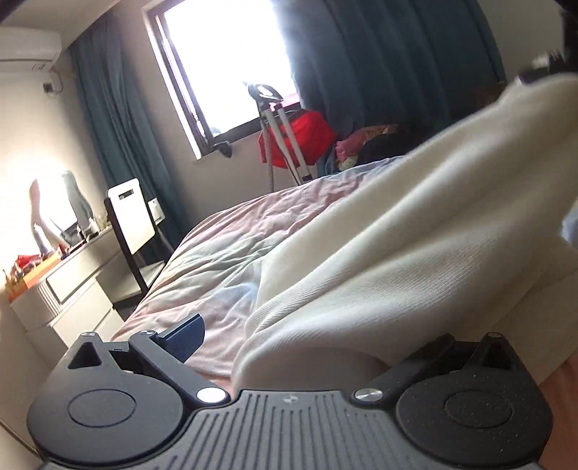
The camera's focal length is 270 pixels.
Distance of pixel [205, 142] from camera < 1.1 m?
No.

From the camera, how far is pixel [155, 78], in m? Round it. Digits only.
1.5

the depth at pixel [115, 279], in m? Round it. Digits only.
1.3

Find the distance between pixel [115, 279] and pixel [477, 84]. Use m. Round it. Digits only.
2.8

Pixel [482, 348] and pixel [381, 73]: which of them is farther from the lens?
pixel [381, 73]

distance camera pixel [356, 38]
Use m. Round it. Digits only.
1.3

